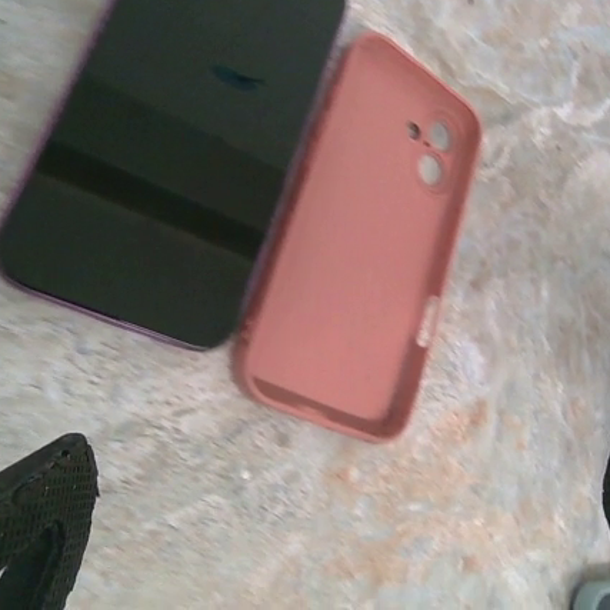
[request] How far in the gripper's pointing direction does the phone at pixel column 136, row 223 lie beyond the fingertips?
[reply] 7.7cm
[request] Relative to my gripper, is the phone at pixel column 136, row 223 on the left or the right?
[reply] left
